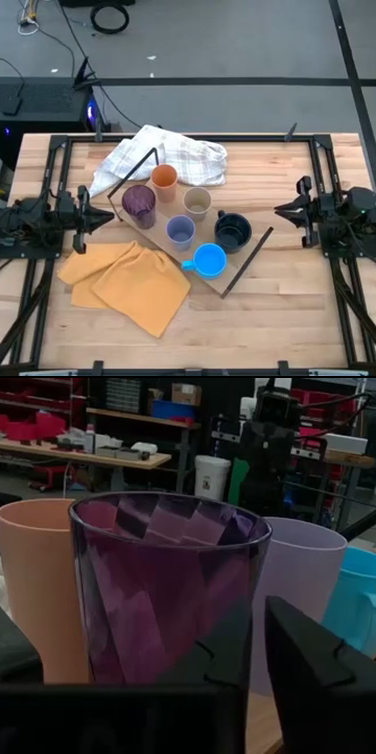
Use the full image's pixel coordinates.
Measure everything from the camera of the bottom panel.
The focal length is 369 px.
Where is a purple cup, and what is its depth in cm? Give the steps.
Position in the image: (168, 590)
Edge pixels: (82, 593), (259, 571)
Size in pixels = sqrt((259 - 82)**2 + (593 - 571)**2) = 178 px
Real size ~ 7.6 cm
Depth = focal length * real size / size in pixels = 369 * 7.6 / 178 = 15.8 cm
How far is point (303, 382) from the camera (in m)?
4.608
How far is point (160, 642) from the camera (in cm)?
15.5
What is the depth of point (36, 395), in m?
4.621
